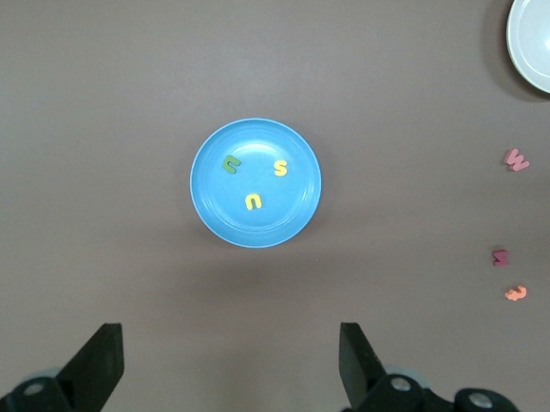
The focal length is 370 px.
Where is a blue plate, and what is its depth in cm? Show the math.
Location: (256, 178)
Opposite edges: (190, 183), (320, 183)
Span in pixels = 320 − 190 = 130 px
Real span ≈ 19.6 cm
Depth = focal length × real span / span in pixels = 370 × 19.6 / 130 = 55.8 cm
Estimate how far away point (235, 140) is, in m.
0.559
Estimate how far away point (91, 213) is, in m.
0.590
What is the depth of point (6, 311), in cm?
61.6
